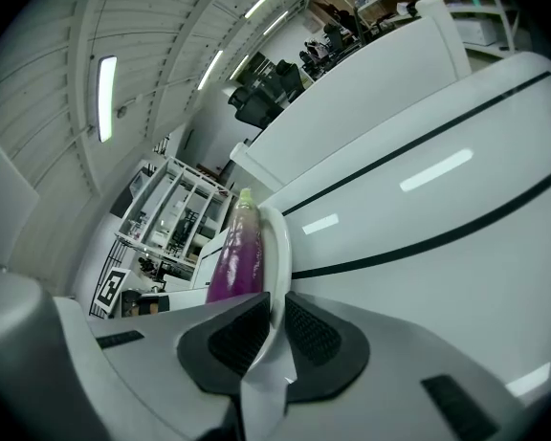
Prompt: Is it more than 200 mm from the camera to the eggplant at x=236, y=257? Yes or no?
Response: No

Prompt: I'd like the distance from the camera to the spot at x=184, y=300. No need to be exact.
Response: 139 mm

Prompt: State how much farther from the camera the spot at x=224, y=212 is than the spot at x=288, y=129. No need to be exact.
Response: 2850 mm

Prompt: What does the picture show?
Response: A gripper with black finger pads holds the edge of a white dish beside a shiny purple eggplant-like object, with white tables, shelving and office chairs in the background.

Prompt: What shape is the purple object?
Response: It is long and rounded, narrowing toward its green end.

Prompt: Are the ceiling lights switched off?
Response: No, the ceiling lights are on.

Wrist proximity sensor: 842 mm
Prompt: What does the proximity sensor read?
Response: The proximity sensor reads 842 mm.

